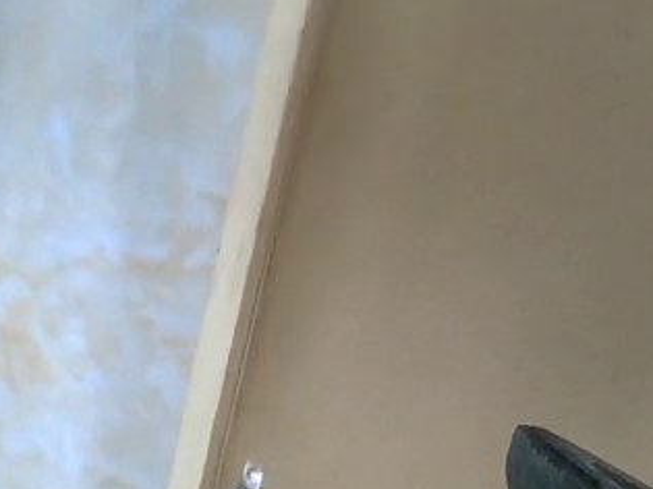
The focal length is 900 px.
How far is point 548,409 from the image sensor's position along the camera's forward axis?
25.2 centimetres

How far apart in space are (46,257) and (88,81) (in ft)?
0.249

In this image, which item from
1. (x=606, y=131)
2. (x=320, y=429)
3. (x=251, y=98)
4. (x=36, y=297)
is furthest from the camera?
(x=36, y=297)

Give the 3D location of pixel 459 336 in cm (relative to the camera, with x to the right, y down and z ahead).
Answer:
(3.8, 2.7, 26.2)

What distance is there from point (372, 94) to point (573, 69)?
5.9 cm

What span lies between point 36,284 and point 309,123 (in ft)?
0.520

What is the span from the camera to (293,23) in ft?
0.925

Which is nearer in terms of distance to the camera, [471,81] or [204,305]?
[471,81]

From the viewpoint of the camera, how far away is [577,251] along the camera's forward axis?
0.252 metres

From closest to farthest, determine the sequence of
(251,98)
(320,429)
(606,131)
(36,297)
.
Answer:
(606,131) < (320,429) < (251,98) < (36,297)

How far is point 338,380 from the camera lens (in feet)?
0.932

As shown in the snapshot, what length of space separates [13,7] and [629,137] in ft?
0.862

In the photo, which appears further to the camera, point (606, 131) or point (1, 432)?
point (1, 432)

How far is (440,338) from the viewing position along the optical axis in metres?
0.265

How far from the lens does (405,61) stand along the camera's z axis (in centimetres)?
27.2

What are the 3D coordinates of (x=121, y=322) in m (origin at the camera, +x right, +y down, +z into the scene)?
(-0.082, 0.031, 0.350)

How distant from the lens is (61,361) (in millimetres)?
370

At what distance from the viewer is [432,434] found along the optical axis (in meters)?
0.266

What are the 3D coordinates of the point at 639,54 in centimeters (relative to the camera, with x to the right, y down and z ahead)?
(8.1, -4.9, 24.4)

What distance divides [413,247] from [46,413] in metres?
0.195

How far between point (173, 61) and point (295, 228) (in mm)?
87

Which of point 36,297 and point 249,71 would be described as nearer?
point 249,71

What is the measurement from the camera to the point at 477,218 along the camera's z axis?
0.264 meters
